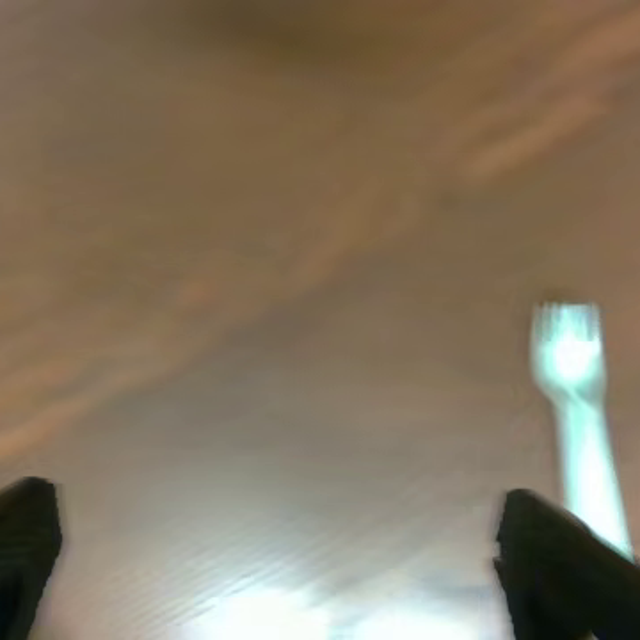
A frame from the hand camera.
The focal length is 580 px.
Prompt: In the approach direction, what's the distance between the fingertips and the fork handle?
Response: 7.3 inches

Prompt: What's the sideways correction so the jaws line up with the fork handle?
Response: 7.2 inches right

